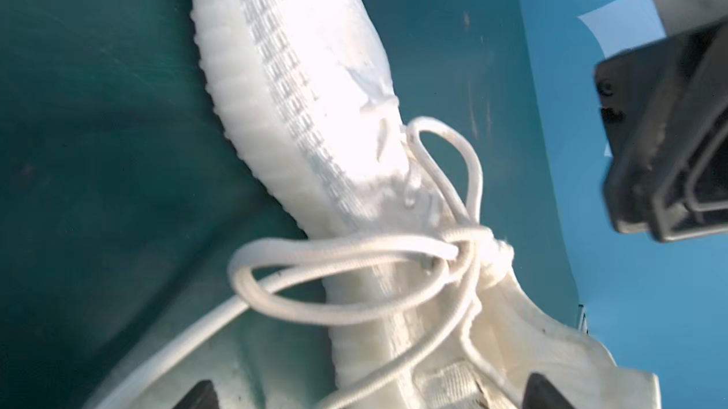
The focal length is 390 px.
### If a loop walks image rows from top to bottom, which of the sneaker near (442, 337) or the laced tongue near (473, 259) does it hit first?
The laced tongue

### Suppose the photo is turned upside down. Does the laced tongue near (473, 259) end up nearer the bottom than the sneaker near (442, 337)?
Yes

